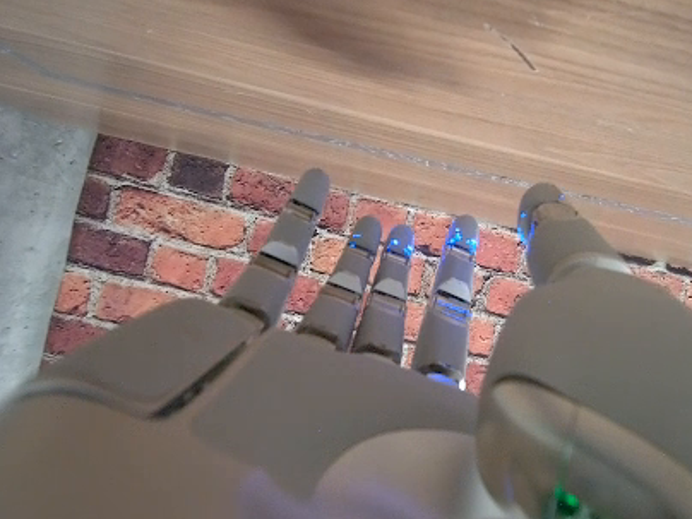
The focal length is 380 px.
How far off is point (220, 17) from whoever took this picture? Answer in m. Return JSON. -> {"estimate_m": 0.207}
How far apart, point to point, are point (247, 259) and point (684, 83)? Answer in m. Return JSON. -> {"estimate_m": 0.597}
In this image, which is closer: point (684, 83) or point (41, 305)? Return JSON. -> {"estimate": "point (684, 83)"}
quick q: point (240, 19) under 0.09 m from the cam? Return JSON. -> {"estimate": false}
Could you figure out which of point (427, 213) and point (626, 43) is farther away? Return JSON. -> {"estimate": "point (427, 213)"}
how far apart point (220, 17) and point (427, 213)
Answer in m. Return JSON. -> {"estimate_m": 0.451}
